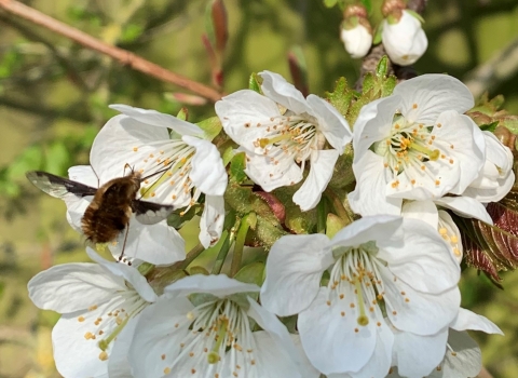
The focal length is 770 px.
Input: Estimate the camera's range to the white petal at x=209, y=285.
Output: 11.1 cm.
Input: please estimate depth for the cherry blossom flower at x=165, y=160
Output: 13.0 cm.
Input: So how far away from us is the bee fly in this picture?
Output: 12.2 cm.
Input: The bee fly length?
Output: 2.3 cm.
